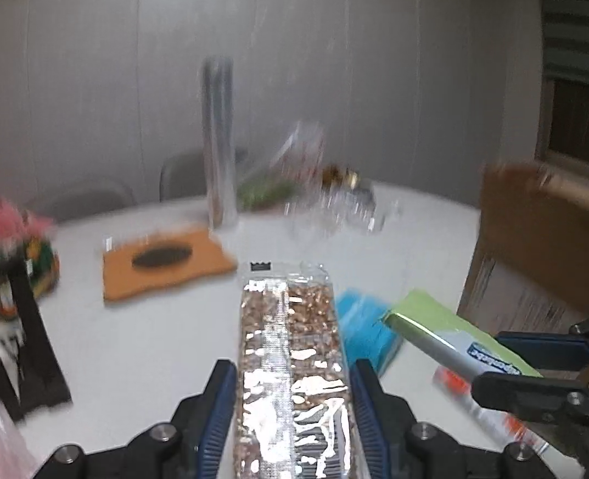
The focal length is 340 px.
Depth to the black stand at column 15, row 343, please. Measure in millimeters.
280 mm.
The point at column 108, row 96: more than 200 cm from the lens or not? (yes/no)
no
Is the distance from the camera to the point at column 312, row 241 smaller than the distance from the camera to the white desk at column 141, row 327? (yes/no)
no
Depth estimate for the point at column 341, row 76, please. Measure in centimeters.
Its depth is about 126.9 cm.
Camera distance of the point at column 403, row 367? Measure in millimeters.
Roughly 286 mm from the viewpoint.
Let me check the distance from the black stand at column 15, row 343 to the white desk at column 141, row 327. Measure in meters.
Roughly 0.170 m.
